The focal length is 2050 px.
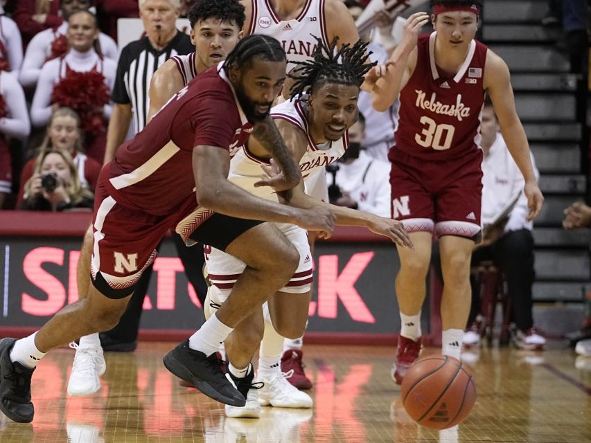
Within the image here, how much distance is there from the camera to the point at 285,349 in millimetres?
12180

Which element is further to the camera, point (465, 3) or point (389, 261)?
point (389, 261)

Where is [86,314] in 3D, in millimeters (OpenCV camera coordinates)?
(-940, 420, 9245)

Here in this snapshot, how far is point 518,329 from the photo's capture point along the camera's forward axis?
16.7m

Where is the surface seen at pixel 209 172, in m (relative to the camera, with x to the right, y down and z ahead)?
(-0.33, -0.19, 7.85)

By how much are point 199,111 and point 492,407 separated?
357 centimetres

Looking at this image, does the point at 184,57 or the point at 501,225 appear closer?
the point at 184,57

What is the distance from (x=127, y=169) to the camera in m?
8.89

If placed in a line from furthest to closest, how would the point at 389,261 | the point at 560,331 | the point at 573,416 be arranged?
1. the point at 560,331
2. the point at 389,261
3. the point at 573,416

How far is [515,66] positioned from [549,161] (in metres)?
1.11

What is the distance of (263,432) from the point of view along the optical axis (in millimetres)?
9359

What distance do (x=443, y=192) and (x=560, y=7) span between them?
894cm

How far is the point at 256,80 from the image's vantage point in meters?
8.25

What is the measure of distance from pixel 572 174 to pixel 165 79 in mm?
10367

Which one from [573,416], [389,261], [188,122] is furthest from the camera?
[389,261]

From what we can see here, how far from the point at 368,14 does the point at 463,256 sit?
110 inches

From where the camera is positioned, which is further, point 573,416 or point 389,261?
point 389,261

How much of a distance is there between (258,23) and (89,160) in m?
5.16

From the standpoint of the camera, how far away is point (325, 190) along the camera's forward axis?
464 inches

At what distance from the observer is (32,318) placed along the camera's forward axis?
1549 cm

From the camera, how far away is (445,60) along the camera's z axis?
463 inches

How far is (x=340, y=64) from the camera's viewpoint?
9.90 metres

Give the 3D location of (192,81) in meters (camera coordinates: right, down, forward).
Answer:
(-0.43, -0.59, 8.64)
